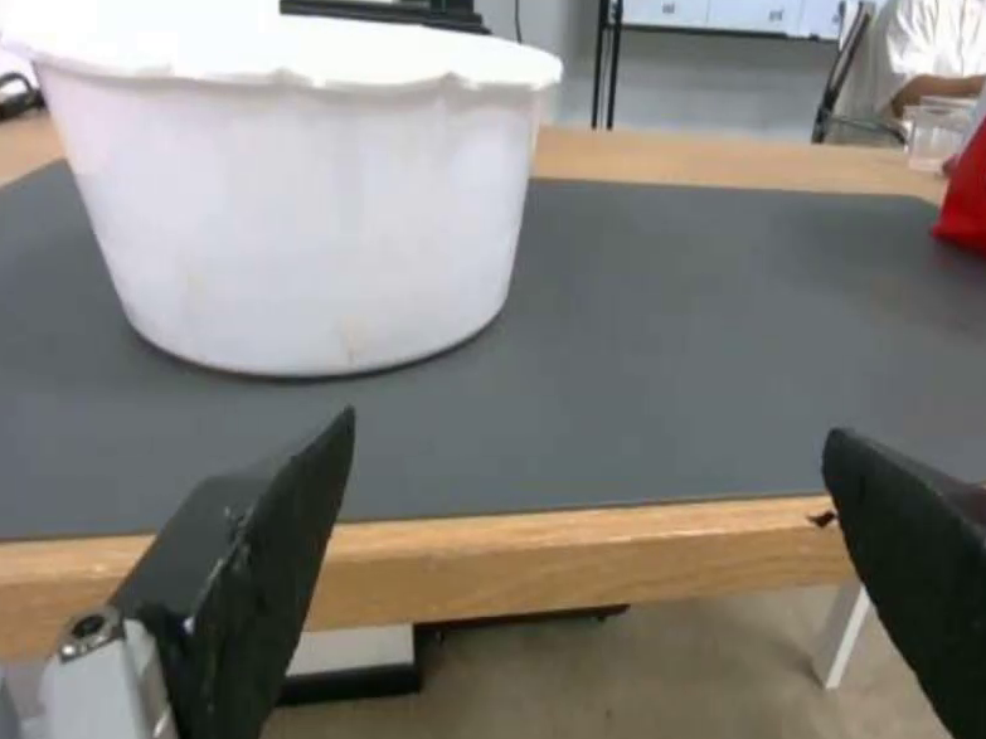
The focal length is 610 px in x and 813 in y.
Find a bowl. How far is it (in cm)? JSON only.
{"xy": [301, 207], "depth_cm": 23.3}
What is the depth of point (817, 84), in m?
3.071
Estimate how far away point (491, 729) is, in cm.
110.3
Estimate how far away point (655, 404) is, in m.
0.277
